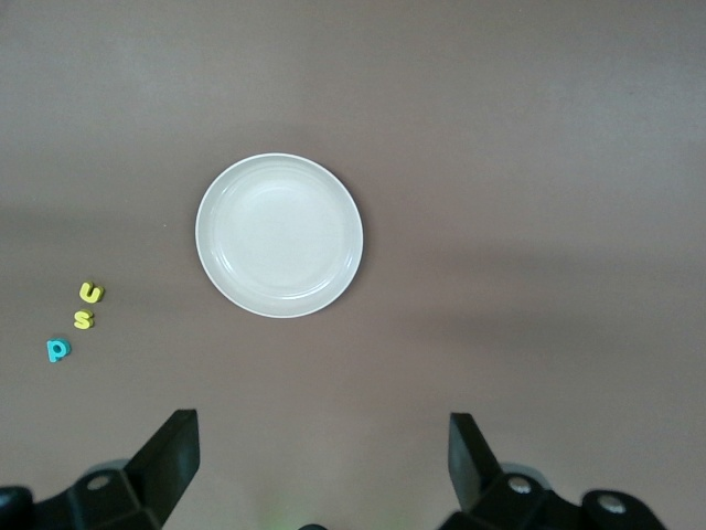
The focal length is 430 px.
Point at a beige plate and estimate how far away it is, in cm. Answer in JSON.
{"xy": [278, 234], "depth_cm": 52.7}
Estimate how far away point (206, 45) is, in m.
0.475
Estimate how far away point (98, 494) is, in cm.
10.1
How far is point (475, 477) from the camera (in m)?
0.114
